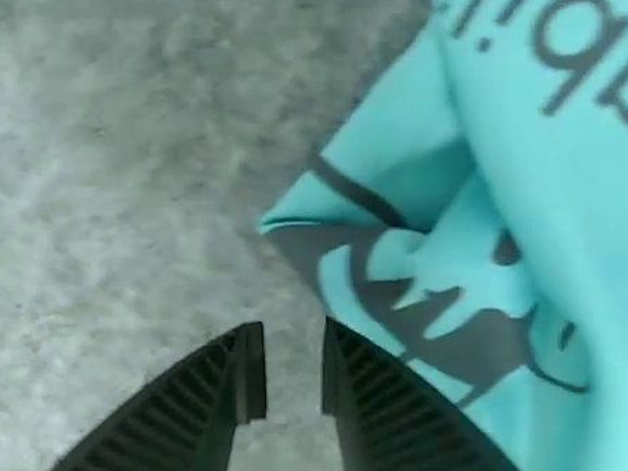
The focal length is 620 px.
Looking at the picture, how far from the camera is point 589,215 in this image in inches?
4.57

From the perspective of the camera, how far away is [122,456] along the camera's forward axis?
9.1 centimetres

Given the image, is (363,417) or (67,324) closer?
(363,417)

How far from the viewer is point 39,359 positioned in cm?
16.3

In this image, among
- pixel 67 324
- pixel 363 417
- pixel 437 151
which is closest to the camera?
pixel 363 417

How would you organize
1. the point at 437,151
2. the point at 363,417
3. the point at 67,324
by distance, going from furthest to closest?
1. the point at 67,324
2. the point at 437,151
3. the point at 363,417

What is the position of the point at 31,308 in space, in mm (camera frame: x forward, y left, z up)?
(160, 72, -19)

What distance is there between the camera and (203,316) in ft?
0.523

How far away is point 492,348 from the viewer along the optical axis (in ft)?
0.430

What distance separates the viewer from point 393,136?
0.133 m

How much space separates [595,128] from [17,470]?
0.545 feet

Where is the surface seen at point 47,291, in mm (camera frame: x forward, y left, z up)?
(158, 68, -14)

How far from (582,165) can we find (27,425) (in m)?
0.151

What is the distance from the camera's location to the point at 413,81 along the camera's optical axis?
0.128 metres

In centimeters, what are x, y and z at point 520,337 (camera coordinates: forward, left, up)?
(13.0, -4.3, -2.1)

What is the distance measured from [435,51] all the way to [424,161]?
2.2 cm

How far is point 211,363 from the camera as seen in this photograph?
116 millimetres

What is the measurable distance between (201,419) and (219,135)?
7.2cm

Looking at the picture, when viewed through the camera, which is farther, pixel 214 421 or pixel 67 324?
pixel 67 324

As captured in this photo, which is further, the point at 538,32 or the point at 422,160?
the point at 422,160

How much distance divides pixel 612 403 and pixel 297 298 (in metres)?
0.073

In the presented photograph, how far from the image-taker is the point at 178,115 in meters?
0.147

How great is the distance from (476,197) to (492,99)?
22 mm
